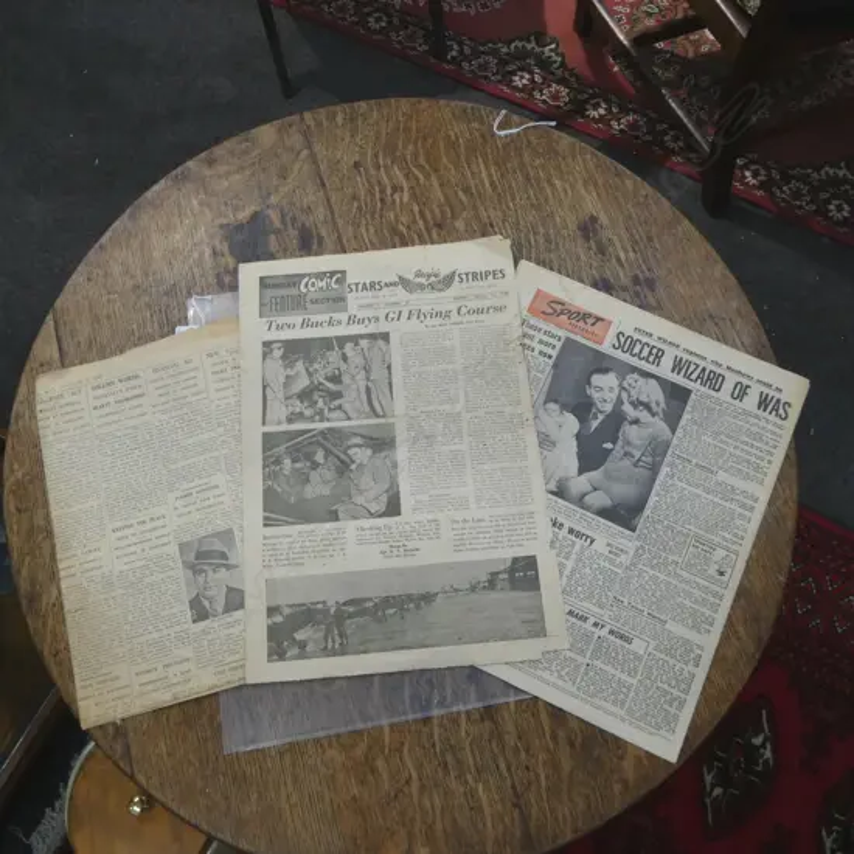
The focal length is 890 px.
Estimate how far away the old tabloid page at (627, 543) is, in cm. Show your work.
Endpoints: (665, 317), (530, 694)
Actual size ≈ 37.6 cm
Apparent size = √((665 - 530)² + (694 - 317)²) = 400 px
Depth = focal length · actual size / apparent size = 890 · 37.6 / 400 = 83.7 cm
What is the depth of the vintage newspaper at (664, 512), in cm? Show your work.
Endpoints: (665, 317), (530, 694)
Actual size ≈ 37.6 cm
Apparent size = √((665 - 530)² + (694 - 317)²) = 400 px
Depth = focal length · actual size / apparent size = 890 · 37.6 / 400 = 83.7 cm
